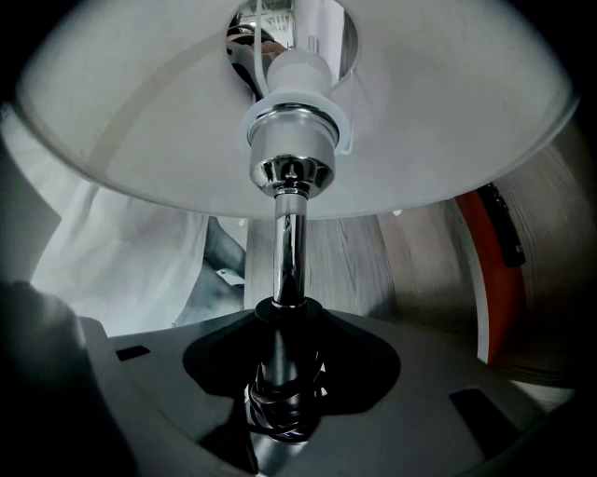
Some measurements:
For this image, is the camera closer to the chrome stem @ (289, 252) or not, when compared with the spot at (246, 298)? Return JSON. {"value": true}
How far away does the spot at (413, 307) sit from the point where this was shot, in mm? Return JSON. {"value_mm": 281}
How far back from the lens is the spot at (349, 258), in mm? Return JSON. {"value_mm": 411}
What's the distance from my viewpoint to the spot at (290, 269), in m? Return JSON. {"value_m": 0.081}
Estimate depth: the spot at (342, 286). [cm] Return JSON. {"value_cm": 38.3}
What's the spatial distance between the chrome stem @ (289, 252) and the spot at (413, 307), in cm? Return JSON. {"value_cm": 40.2}
